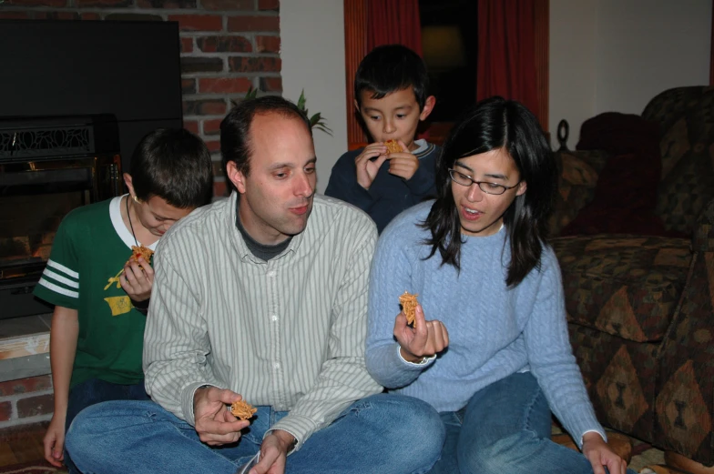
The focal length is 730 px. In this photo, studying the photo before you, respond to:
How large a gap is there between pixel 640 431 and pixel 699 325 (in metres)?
0.39

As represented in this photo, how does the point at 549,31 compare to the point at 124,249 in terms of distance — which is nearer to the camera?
the point at 124,249

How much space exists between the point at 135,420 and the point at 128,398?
40 centimetres

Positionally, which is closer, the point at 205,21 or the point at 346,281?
the point at 346,281

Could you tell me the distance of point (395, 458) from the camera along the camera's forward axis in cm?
159

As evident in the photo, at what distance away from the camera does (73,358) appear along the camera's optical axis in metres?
2.05

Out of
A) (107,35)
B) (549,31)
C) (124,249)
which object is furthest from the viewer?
(549,31)

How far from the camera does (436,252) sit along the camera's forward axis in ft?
5.85

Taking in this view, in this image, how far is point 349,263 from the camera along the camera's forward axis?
5.87 ft

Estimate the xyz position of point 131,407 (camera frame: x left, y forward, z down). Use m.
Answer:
(0.52, 1.68, 0.39)

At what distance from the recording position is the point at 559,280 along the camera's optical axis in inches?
70.9

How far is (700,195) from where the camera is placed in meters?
2.85

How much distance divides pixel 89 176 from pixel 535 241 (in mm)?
1836

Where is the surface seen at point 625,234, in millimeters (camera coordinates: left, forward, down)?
(-1046, 2867, -11)

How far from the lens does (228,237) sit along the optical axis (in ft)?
5.81

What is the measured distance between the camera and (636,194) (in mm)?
2979

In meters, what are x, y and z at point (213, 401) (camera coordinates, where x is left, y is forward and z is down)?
(0.30, 1.54, 0.35)

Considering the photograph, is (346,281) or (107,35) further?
(107,35)

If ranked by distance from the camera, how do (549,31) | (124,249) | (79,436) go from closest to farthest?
1. (79,436)
2. (124,249)
3. (549,31)

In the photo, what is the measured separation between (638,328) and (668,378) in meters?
0.17

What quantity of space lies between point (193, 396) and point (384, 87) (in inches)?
47.6

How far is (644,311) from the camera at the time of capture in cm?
220

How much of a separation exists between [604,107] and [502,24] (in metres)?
0.91
